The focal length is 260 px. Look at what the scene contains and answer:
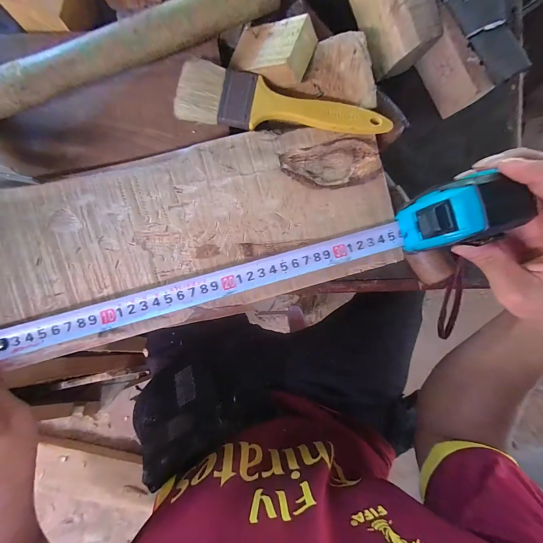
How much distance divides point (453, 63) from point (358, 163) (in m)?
0.126

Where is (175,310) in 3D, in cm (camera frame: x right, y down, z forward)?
(-7.8, 3.2, 21.4)

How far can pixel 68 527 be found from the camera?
88.7 centimetres

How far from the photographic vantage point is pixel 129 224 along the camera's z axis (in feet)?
0.702

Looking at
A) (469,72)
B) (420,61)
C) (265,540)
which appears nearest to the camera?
(265,540)

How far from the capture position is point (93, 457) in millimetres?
864

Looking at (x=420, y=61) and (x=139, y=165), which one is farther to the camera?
(x=420, y=61)

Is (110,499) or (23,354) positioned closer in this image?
(23,354)

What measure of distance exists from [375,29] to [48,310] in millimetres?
366

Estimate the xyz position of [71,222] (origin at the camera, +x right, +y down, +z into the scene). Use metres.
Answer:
(-0.161, -0.039, 0.210)

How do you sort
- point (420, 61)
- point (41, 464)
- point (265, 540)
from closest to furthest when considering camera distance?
point (265, 540) < point (420, 61) < point (41, 464)

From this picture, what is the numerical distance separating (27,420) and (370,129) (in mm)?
386

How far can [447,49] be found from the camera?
23.4 cm

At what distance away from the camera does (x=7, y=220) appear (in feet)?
0.673

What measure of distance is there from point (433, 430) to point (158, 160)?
0.414 m

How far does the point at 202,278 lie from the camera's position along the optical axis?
8.61 inches

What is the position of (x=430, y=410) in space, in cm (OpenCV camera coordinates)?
(19.6, 17.2, 32.4)

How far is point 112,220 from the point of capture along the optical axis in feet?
0.696

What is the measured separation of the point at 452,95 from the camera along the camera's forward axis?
0.817 feet

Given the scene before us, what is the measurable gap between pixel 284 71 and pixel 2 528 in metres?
0.431

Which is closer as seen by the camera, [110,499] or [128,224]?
[128,224]

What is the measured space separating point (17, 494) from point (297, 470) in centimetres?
24.2

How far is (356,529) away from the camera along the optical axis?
8.06 inches
